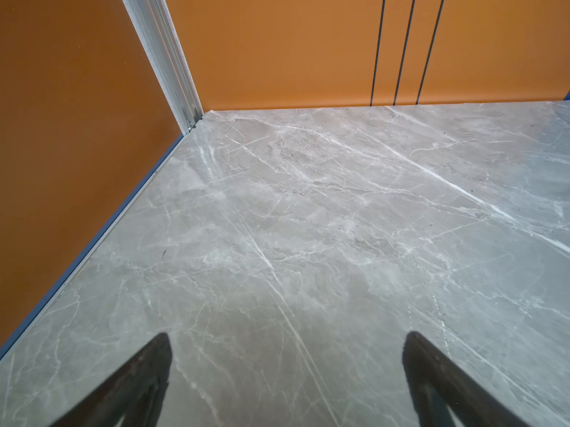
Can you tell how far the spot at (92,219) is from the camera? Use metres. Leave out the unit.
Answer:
0.304
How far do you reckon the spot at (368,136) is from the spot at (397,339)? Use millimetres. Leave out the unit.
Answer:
245
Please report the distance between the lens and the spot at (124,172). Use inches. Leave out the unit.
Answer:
13.7
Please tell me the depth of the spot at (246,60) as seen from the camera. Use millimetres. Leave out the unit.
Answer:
399
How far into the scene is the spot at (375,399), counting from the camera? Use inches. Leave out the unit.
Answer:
5.6
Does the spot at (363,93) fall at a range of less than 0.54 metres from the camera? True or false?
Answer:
true
